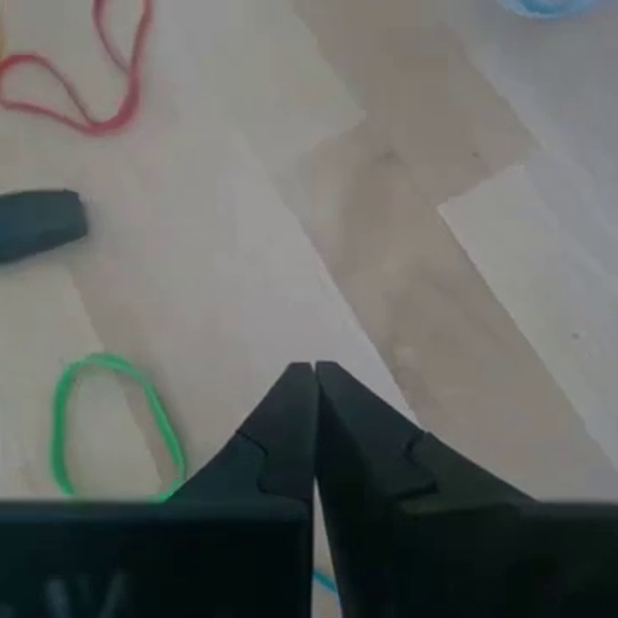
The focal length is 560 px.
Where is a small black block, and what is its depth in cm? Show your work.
Pixel: (21, 224)
Edge pixels: (12, 192), (27, 254)
Size in the image = √((27 − 12)² + (254 − 192)²) = 64 px
Actual size ≈ 2.5 cm
Distance = focal length × actual size / size in the image = 560 × 2.5 / 64 = 21.9 cm
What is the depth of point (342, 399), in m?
0.09
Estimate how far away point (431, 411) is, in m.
0.20
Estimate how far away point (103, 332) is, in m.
0.23
